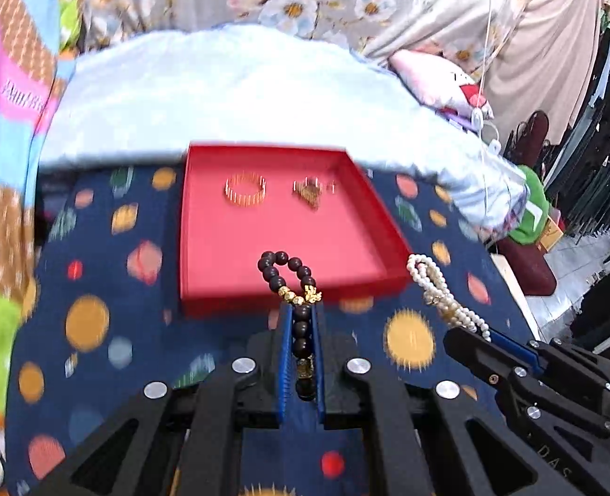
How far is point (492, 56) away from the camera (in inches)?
33.83

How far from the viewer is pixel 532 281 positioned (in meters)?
0.947

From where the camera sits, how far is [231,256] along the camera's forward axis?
31.1cm

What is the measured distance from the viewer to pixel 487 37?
796 millimetres

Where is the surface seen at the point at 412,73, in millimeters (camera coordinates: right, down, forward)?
(418, -664, 904)

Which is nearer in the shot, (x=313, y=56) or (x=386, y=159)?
(x=386, y=159)

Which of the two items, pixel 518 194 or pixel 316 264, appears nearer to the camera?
pixel 316 264

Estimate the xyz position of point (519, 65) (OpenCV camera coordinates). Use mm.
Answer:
(971, -799, 819)

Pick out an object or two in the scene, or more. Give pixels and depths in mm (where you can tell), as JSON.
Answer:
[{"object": "dark wooden bead bracelet", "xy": [285, 268]}, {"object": "shop floor", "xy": [583, 259]}, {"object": "gold bangle", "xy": [246, 189]}, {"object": "red tray", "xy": [208, 230], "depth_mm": 325}, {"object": "pale blue cloth", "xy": [231, 90], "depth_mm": 530}]

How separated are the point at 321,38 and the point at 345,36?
0.100m

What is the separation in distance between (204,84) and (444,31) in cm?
101.2

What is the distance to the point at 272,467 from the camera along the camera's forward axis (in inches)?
7.22

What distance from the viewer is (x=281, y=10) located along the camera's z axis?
80.6cm

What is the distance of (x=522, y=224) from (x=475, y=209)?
0.711 meters

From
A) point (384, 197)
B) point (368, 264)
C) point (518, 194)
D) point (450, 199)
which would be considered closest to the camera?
point (368, 264)

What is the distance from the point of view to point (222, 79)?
1.840 feet

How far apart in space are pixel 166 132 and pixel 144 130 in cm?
3.8

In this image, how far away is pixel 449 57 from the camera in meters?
0.964
